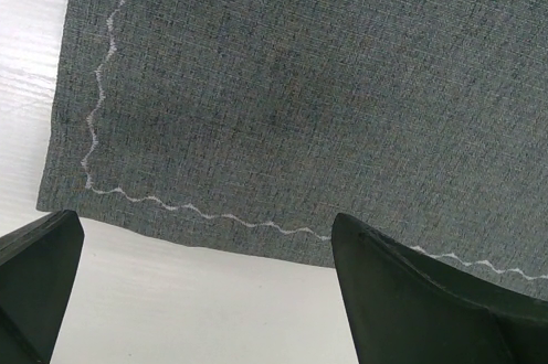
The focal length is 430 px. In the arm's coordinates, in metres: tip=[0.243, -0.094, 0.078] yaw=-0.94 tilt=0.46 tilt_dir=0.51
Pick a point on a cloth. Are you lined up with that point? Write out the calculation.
Cloth: pixel (277, 67)
Where the gripper would land: (202, 142)
Error right in the image: about 0.036 m
Error up in the image: about 0.036 m
Image right, in the arm's axes = (cos(yaw), sin(yaw)) = (cos(-0.94), sin(-0.94)) = (0.590, -0.808)
Image up, in the arm's axes = (-sin(yaw), cos(yaw)) = (0.808, 0.590)
Move = error right * image right + error up * image up = 0.036 * (0.590, -0.808) + 0.036 * (0.808, 0.590) = (0.050, -0.008) m
New position = tip + move = (0.243, -0.094) + (0.050, -0.008) = (0.293, -0.102) m
Distance to move = sqrt(0.050^2 + (-0.008)^2) = 0.051 m
Lined up (within 0.02 m)? 0.051 >= 0.02, so no
